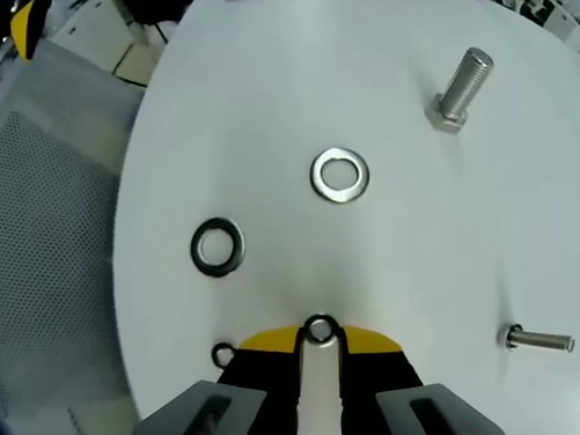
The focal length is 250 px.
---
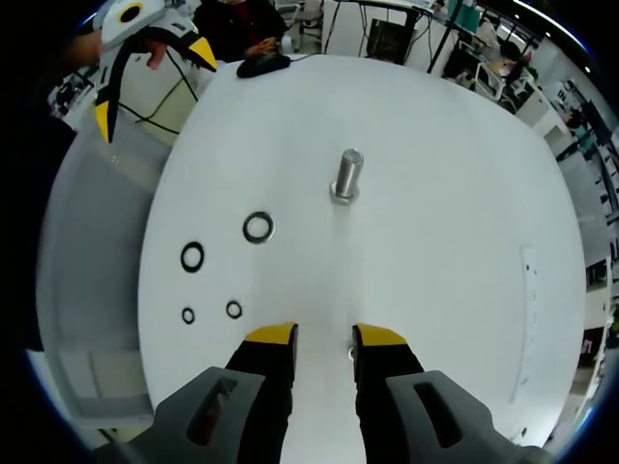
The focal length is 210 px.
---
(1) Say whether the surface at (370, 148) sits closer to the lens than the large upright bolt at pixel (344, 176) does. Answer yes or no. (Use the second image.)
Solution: No
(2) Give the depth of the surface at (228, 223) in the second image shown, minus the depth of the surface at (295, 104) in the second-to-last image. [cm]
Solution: 4.9 centimetres
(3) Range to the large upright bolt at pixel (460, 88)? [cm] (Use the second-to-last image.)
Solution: 11.0 centimetres
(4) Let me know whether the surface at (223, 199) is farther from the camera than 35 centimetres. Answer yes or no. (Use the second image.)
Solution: No
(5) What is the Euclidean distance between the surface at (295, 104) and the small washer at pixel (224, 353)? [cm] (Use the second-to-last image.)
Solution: 16.7 centimetres
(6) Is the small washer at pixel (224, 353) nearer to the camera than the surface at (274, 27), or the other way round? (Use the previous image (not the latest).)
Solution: The small washer at pixel (224, 353)
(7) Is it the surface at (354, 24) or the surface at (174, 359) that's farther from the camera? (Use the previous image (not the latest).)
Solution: The surface at (354, 24)
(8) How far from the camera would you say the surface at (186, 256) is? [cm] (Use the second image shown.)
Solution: 19.9 centimetres
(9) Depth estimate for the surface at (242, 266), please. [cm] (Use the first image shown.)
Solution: 13.4 centimetres
